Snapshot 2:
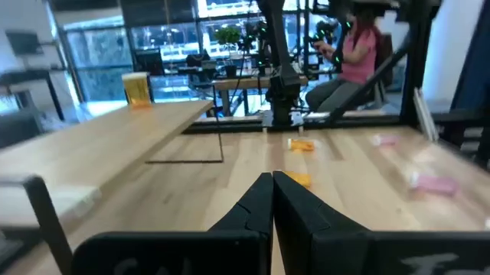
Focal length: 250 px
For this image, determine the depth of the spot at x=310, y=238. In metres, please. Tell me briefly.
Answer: Depth: 0.06 m.
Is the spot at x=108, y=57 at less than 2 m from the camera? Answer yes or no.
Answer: no
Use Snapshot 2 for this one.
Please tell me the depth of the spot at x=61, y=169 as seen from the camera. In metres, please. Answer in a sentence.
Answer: It's roughly 0.24 m from the lens.
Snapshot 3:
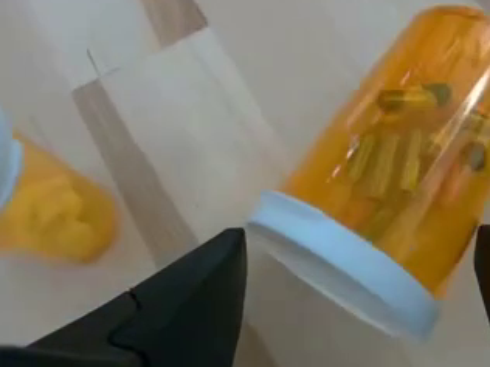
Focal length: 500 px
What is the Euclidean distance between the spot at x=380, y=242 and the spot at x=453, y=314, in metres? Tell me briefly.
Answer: Close to 0.05 m.
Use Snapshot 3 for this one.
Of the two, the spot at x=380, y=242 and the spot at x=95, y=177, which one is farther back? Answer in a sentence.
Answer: That would be the spot at x=95, y=177.
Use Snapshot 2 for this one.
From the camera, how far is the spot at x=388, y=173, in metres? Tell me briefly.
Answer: 0.48 m from the camera.
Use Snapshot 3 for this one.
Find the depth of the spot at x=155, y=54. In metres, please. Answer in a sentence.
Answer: That's 0.15 m.
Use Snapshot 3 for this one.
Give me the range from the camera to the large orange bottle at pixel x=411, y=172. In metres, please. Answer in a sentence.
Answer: It's roughly 0.10 m from the lens.
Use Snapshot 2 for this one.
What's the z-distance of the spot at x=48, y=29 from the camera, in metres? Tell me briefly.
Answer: Around 3.77 m.
